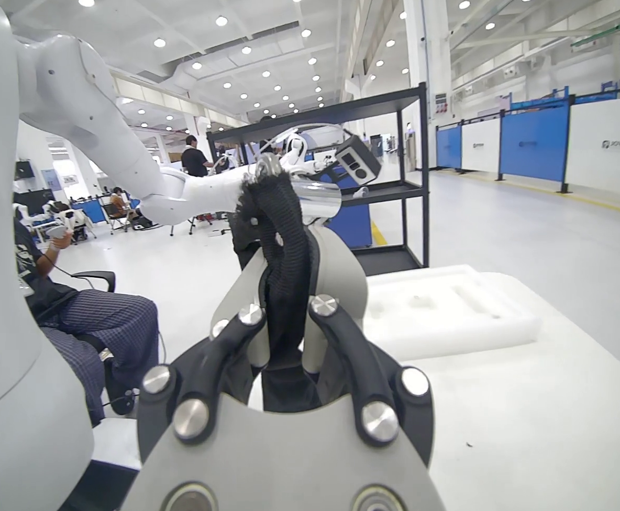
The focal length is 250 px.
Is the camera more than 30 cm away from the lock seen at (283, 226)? no
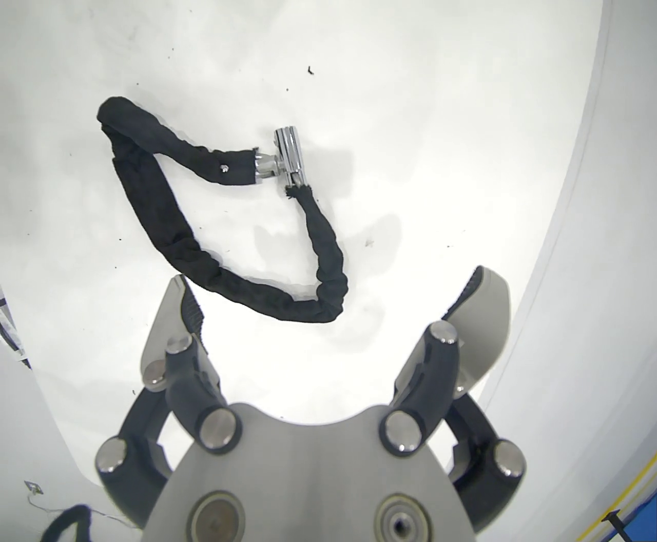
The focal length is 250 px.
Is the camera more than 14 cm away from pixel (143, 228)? yes
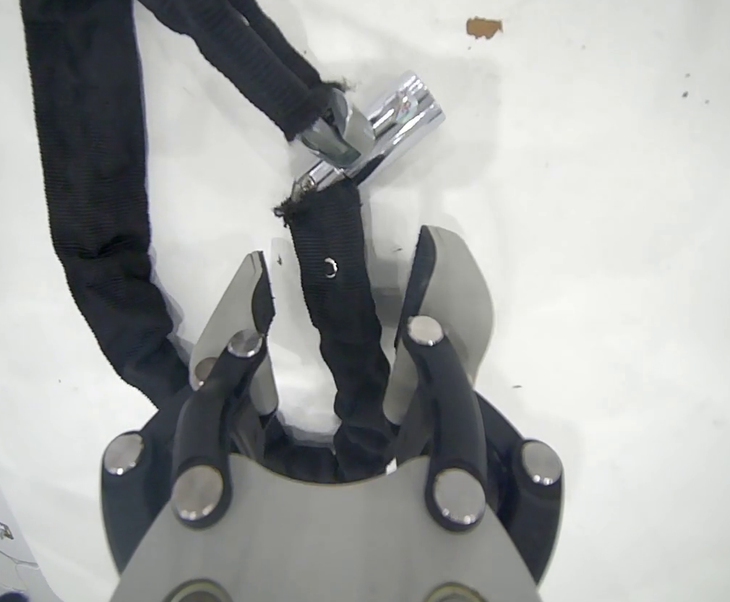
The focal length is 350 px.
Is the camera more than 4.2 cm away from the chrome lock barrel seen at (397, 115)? yes
